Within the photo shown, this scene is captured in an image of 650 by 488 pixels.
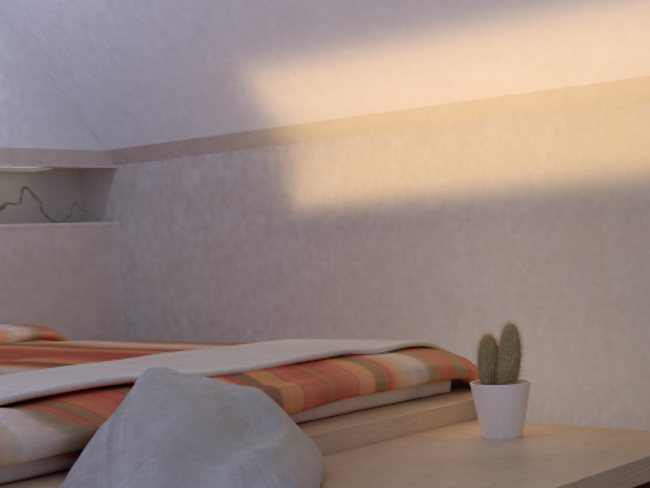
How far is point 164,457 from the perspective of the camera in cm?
225

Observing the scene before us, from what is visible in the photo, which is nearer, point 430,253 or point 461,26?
point 461,26

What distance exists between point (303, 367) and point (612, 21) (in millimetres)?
1906

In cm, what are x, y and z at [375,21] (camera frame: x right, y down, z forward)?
(19, -84, 478)

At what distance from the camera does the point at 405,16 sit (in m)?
4.69

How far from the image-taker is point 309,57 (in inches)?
200

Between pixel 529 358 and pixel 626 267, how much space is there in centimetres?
54

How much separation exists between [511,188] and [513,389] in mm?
2005

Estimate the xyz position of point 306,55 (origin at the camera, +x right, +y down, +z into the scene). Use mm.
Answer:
(-75, -756, 5089)

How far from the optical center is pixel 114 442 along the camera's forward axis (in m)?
2.33

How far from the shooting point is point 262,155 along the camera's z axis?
566 cm

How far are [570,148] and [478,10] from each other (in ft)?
2.02

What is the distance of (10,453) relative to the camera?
228 cm

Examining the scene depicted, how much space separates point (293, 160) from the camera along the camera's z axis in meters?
5.55

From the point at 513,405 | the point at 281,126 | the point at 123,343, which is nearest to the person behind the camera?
the point at 513,405

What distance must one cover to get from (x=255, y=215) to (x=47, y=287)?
3.61 feet

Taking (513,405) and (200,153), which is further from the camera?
(200,153)

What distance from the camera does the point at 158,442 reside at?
229cm

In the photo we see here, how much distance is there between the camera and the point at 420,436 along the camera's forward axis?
304cm

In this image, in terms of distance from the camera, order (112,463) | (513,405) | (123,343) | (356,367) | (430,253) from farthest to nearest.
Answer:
(430,253)
(123,343)
(356,367)
(513,405)
(112,463)

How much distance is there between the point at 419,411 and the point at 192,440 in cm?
94

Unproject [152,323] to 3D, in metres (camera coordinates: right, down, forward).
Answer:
(-0.86, 0.40, 6.18)

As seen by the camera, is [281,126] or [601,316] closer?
[601,316]
